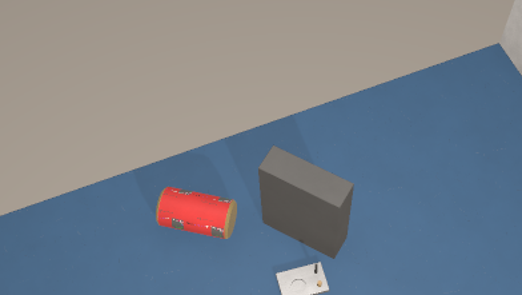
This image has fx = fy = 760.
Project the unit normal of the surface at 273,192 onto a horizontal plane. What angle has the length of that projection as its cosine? ~0°
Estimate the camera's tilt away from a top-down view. ~32°
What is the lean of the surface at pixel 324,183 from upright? ~90°
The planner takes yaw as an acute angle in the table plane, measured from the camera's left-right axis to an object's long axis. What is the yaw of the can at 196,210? ~14°
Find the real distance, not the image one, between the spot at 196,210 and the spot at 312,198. ~21.7 cm
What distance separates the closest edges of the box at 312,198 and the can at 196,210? ~4.5 cm
